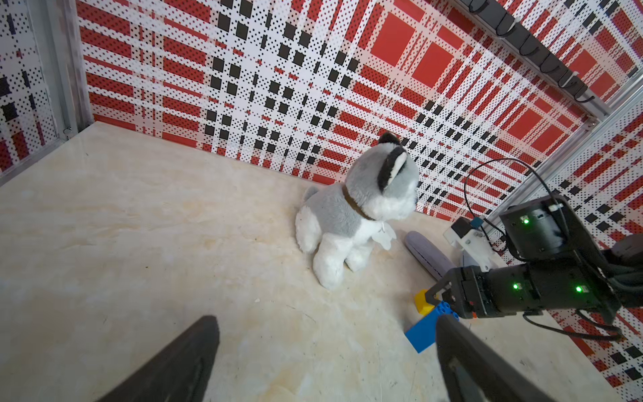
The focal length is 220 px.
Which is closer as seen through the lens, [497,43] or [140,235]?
[140,235]

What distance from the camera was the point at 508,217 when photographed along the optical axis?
0.983ft

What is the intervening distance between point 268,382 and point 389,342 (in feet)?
0.626

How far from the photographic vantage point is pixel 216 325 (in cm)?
9.9

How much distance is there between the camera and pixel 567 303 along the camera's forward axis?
0.870ft

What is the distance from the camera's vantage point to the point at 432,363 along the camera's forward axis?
1.158 ft

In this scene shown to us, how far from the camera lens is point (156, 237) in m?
0.314

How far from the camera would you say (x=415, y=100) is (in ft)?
1.797

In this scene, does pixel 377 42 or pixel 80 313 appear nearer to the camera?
pixel 80 313

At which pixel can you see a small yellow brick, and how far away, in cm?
(424,302), 41.4 cm

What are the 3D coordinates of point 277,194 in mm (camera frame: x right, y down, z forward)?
(-103, -7, 496)

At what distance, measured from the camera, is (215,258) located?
327 mm

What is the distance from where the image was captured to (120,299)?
24.7cm

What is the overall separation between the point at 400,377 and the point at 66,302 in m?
0.401

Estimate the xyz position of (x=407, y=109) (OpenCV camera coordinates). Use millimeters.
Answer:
(205, -206, 560)

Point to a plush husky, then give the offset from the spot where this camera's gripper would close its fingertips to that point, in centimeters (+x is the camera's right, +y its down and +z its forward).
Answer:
[354,216], offset (4.6, -2.4, 25.1)

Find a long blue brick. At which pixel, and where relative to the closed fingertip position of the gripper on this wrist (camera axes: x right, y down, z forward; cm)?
(422, 332), offset (15.0, 14.3, 25.2)

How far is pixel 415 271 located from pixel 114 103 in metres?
0.692

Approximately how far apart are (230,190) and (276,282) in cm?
20.2

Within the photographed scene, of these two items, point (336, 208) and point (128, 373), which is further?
point (336, 208)
